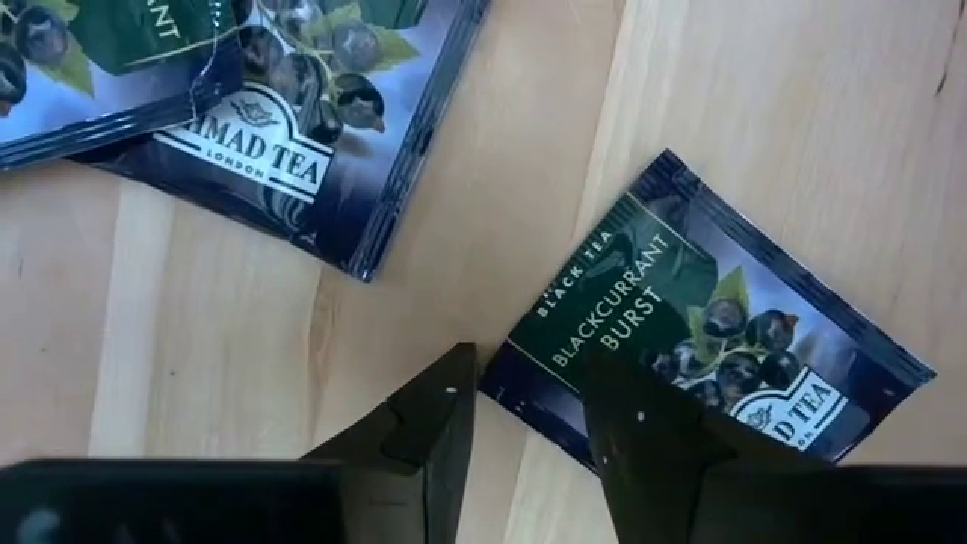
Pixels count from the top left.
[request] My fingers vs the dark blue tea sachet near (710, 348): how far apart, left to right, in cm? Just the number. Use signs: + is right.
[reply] +3
